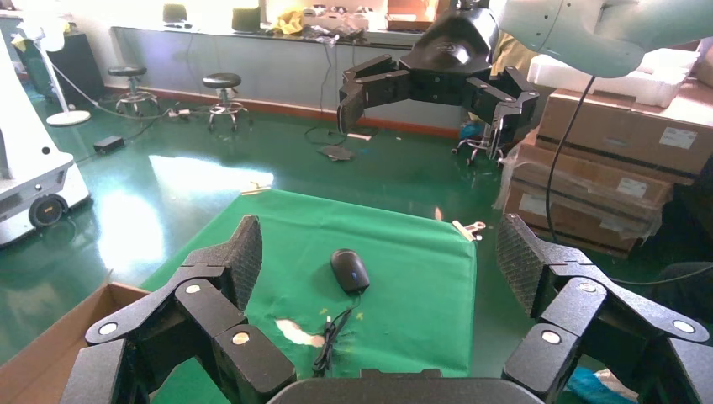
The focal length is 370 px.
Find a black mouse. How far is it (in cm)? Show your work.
Pixel: (350, 270)
Edges: (340, 249), (359, 293)
Apparent size = sqrt((359 - 340)**2 + (293 - 249)**2) = 48 px
Actual size ~ 9.2 cm
Depth = focal length * actual size / apparent size = 370 * 9.2 / 48 = 70.9 cm
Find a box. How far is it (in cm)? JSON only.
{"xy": [46, 357], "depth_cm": 51.2}
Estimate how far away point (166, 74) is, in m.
3.798
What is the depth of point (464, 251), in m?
0.794
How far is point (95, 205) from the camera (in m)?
2.206
